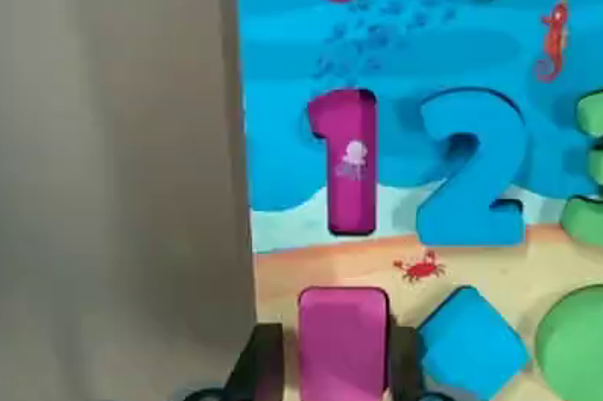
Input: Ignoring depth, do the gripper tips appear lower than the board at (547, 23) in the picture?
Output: Yes.
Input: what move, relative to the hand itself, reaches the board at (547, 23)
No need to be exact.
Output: Right by 0.05 metres, up by 0.09 metres and forward by 0.00 metres.
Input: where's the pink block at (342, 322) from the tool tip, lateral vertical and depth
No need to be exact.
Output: Right by 0.00 metres, up by 0.01 metres and back by 0.00 metres.
